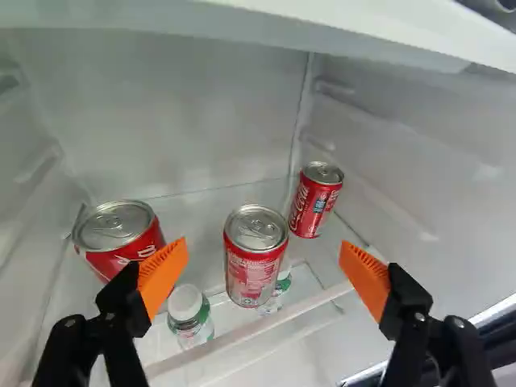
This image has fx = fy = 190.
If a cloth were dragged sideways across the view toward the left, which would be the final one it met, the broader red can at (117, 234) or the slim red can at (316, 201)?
the broader red can
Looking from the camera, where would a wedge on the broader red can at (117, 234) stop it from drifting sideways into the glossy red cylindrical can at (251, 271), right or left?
right
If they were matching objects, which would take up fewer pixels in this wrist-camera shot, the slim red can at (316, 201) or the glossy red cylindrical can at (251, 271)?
the slim red can
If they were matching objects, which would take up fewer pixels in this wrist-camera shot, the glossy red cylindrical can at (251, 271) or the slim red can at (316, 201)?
the slim red can
